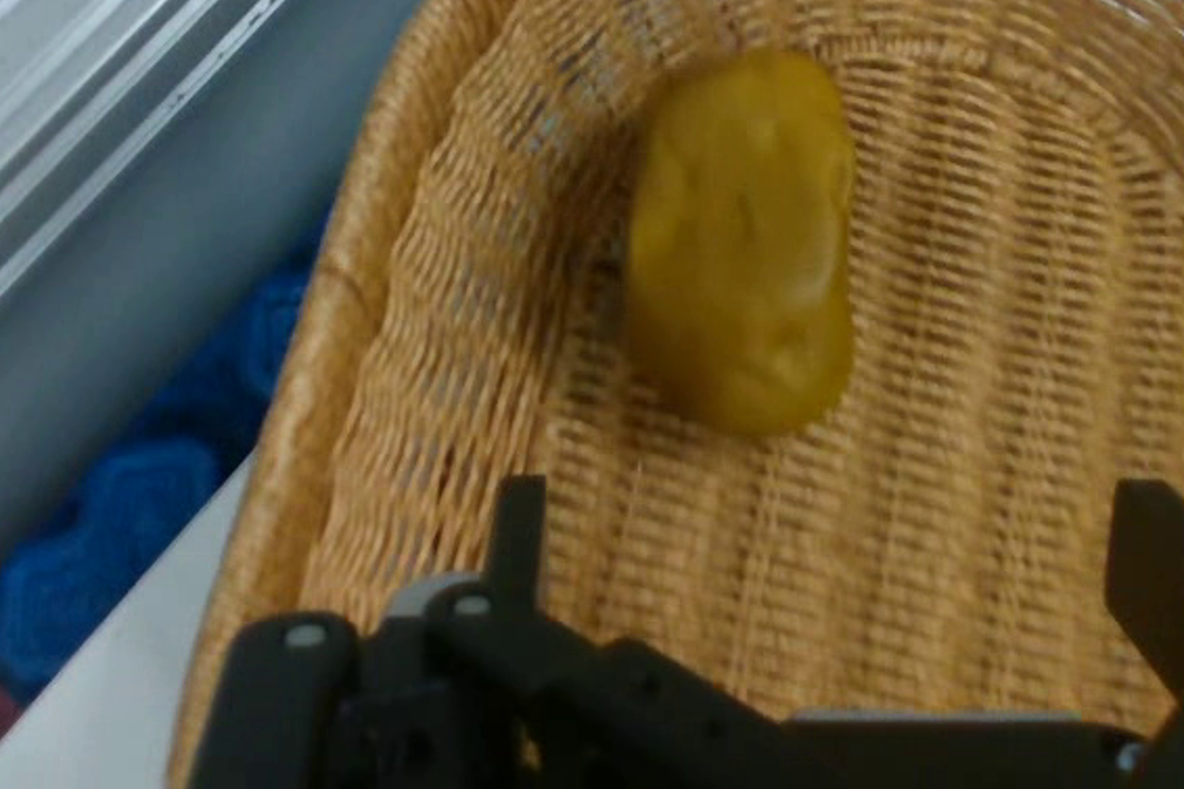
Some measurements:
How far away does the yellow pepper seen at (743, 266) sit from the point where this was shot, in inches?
Roughly 10.9 in.
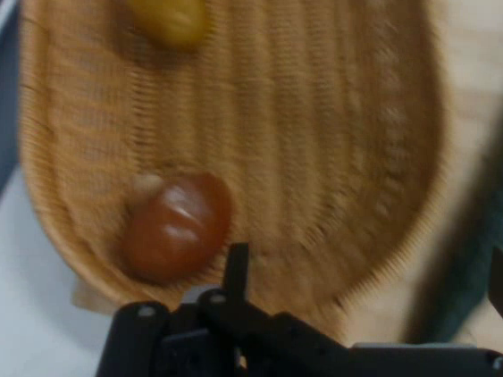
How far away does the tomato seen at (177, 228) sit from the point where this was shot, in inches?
Roughly 13.4 in.
